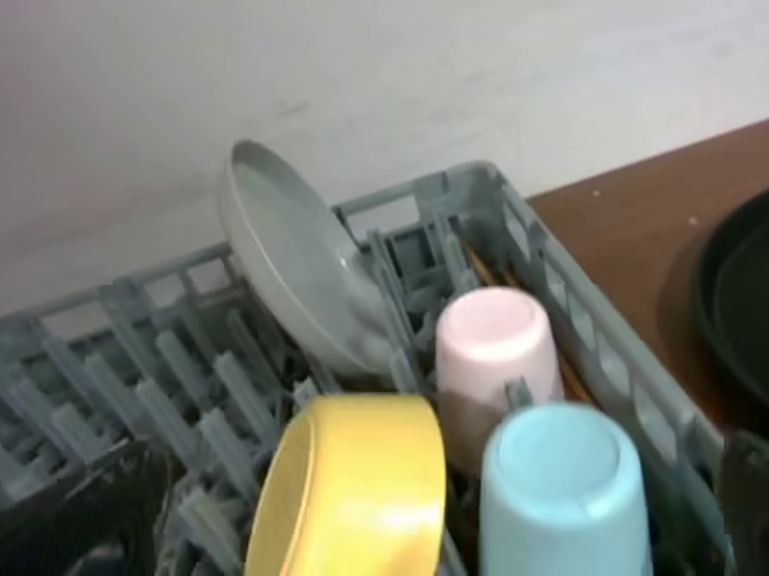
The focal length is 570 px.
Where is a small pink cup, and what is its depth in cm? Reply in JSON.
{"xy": [493, 340], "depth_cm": 27.4}
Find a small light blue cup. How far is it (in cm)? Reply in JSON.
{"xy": [563, 504], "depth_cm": 19.0}
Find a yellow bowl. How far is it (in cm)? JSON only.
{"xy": [351, 509], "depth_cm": 20.5}
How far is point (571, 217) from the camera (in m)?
0.570
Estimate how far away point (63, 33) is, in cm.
48.6
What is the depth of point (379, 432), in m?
0.228
